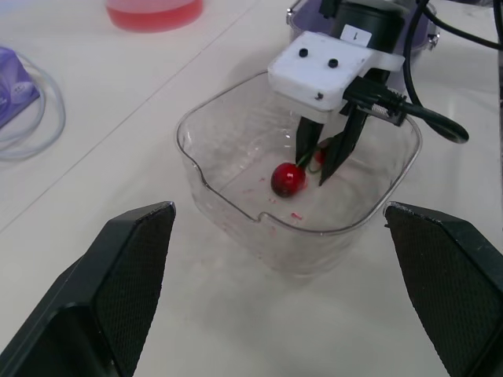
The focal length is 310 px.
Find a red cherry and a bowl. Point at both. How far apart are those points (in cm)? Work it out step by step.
Red cherry: pixel (288, 177), depth ≈ 27.4 cm
Bowl: pixel (233, 140), depth ≈ 31.3 cm
Gap in the image plane ≈ 6.4 cm
Depth gap = 31.3 - 27.4 = 3.9 cm
Straight-line distance = √(gap in the image plane² + depth gap²) = √(6.4² + 3.9²) = 7.5 cm
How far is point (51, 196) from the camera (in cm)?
28.0
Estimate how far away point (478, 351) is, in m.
0.061
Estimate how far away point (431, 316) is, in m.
0.075
